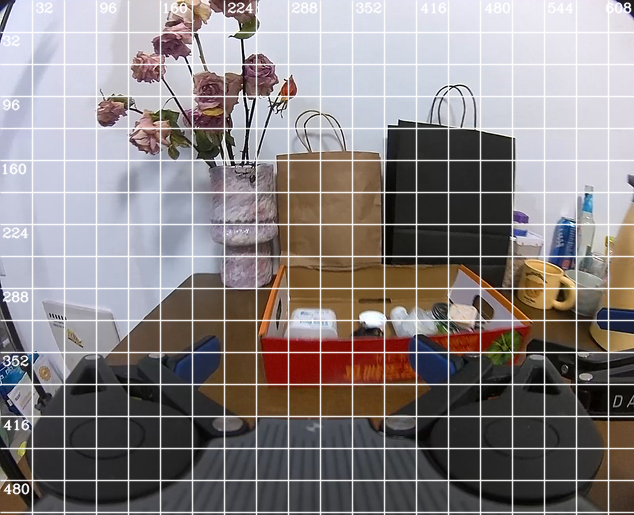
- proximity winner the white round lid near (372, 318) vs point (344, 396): Point (344, 396)
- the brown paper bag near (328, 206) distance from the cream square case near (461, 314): 12.5 in
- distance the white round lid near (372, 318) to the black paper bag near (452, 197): 10.8 in
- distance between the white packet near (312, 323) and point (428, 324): 6.4 in
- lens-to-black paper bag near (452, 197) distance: 19.7 in
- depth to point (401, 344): 11.5 in
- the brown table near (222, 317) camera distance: 18.7 in
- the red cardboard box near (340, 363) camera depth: 11.9 in
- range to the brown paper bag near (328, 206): 22.3 in
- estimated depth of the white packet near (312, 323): 14.6 in
